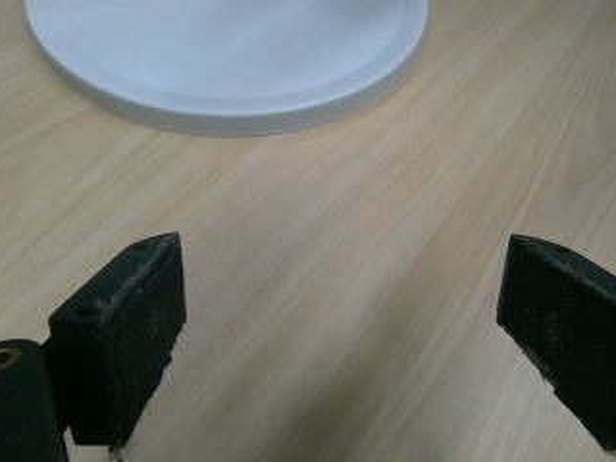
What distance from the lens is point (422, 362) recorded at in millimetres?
140

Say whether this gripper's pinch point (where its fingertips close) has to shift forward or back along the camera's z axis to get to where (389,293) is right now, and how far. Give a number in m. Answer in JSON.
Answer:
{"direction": "forward", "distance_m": 0.038}

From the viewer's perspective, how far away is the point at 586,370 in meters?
0.07

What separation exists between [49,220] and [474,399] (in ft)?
0.54

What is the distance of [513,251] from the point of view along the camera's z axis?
8.9cm

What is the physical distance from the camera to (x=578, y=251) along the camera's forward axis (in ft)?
0.55

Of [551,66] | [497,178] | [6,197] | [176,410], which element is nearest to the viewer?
[176,410]

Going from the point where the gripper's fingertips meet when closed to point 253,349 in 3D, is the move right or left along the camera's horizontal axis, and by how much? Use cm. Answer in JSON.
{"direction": "left", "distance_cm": 2.7}

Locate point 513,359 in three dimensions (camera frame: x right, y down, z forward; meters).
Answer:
(0.070, 0.044, 0.143)

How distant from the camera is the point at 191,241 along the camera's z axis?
0.511ft

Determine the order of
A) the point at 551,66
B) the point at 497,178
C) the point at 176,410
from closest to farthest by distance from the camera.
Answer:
1. the point at 176,410
2. the point at 497,178
3. the point at 551,66

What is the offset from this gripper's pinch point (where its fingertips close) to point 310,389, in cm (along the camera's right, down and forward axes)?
(-0.8, 4.3, 1.9)

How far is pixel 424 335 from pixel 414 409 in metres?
0.02

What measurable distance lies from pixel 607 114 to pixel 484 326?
141 mm

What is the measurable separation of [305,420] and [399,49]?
17.3 centimetres

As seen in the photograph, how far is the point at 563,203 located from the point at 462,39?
0.11 metres

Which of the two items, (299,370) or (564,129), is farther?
(564,129)

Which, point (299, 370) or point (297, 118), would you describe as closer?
point (299, 370)

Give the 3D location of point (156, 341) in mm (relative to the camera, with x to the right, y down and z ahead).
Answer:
(-29, 21, 79)

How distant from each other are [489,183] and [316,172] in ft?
0.25

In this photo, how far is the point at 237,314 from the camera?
14.3 centimetres

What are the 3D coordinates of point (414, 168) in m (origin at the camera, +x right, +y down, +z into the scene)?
(0.046, -0.027, 0.181)

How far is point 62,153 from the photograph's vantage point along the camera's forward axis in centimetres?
17.1

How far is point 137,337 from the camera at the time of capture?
72mm

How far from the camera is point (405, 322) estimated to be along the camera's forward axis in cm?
14.6

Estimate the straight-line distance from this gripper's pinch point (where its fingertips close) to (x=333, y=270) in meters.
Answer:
0.04

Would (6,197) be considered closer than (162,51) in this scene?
Yes
